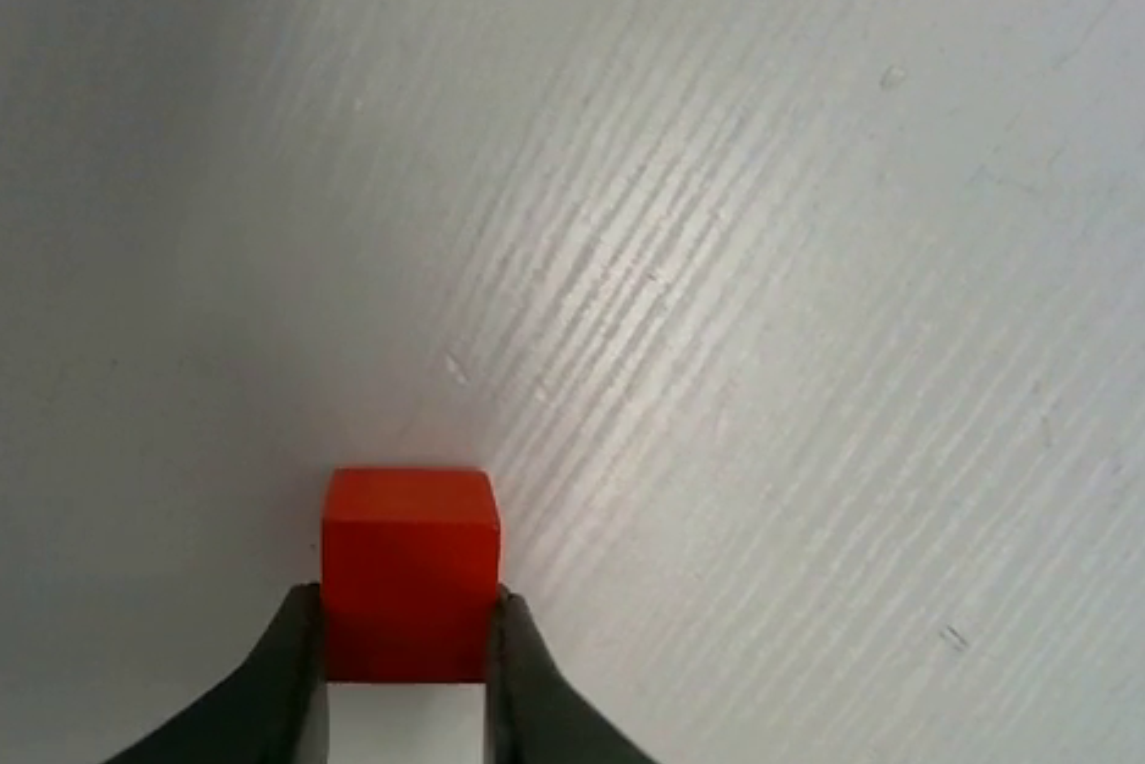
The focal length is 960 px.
Query: How wide is the red cube, for grasping purposes?
Result: 2.4 centimetres
